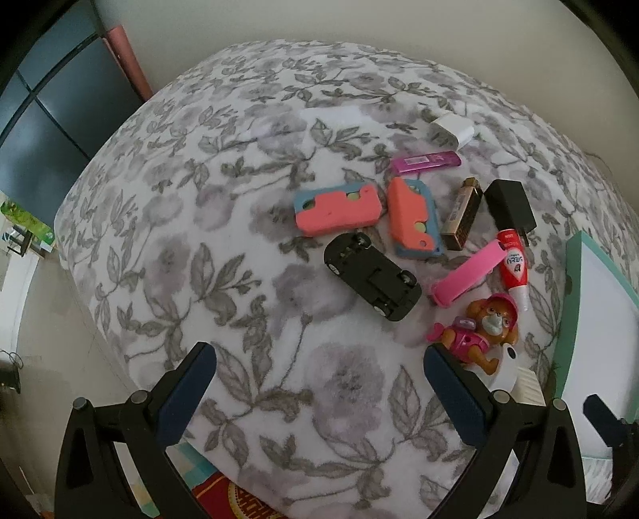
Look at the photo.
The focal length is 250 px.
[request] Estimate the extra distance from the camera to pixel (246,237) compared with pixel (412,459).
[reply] 7.5 cm
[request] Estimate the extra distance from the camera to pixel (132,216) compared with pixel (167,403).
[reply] 18.5 cm
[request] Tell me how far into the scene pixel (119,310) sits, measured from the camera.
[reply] 20.5 cm
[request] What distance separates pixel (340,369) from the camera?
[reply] 17.2 cm
